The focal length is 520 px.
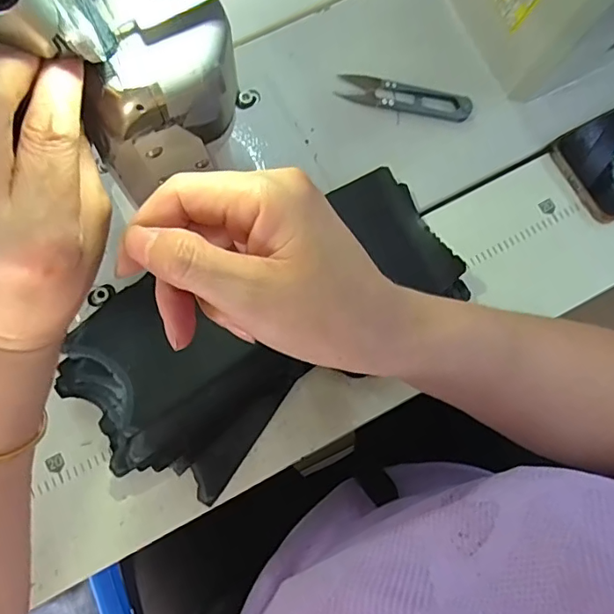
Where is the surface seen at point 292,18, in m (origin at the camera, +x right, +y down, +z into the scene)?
(-0.011, -0.225, 0.403)

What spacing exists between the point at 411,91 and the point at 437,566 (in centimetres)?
32.9

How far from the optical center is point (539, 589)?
0.183m

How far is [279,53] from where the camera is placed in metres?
0.393

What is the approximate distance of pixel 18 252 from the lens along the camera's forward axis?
0.567ft

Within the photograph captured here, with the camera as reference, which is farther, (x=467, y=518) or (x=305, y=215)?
(x=467, y=518)

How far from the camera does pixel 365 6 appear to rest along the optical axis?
40.7cm

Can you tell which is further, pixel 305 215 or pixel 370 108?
pixel 370 108

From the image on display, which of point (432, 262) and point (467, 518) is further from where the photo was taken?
point (432, 262)

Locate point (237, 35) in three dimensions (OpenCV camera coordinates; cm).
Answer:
(-5.4, -21.1, 40.2)

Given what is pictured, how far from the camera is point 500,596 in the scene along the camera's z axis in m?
0.187

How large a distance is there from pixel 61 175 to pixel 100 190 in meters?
0.038

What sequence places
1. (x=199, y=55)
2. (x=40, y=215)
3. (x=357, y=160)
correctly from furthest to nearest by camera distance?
(x=357, y=160) > (x=199, y=55) > (x=40, y=215)

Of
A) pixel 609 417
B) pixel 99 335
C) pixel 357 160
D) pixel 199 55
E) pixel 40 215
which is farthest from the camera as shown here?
pixel 357 160

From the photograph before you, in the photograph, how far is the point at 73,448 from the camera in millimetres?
347

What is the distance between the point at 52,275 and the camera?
0.595ft

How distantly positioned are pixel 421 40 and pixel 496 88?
0.070 m

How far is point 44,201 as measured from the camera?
176 mm

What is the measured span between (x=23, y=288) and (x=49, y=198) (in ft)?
0.111

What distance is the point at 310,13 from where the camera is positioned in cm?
40.4

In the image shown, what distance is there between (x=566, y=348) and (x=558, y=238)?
0.154m

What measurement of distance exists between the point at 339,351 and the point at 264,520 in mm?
364

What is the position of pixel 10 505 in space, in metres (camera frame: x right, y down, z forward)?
(-0.141, 0.094, 0.245)
